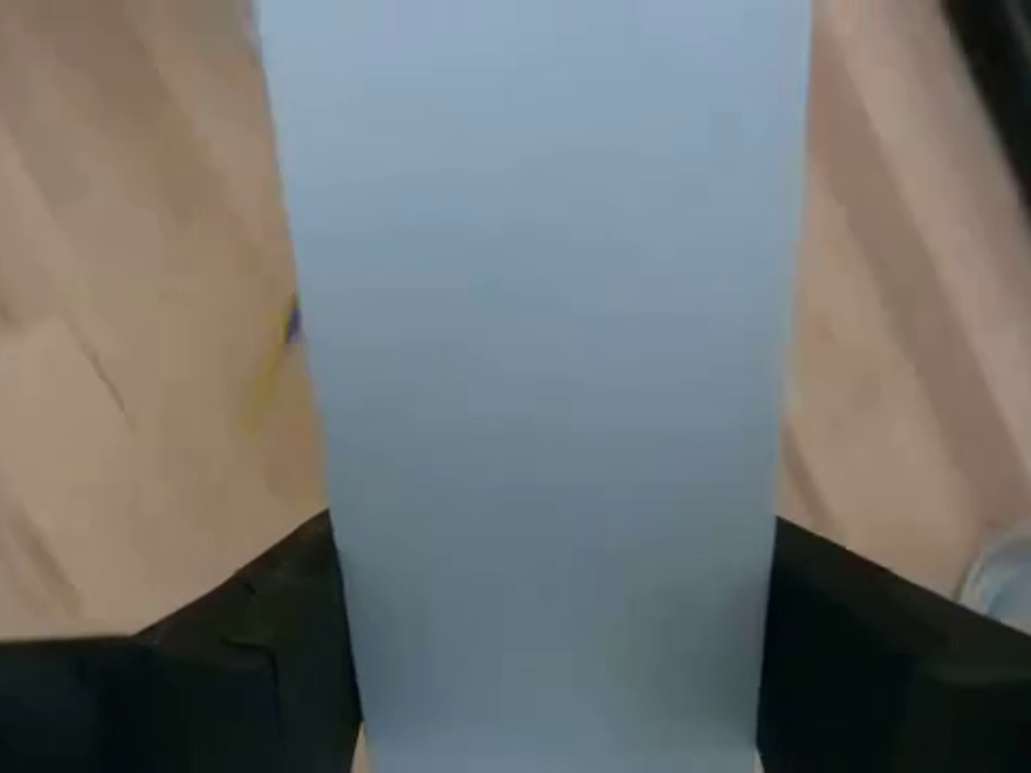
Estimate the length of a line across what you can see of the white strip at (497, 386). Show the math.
True size ~ 4.6 cm
Endpoints: (318, 386), (778, 386)
Size in pixels = 778 - 318 = 460 px
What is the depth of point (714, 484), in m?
0.072
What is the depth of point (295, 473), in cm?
20.0
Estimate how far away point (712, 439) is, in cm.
7.0
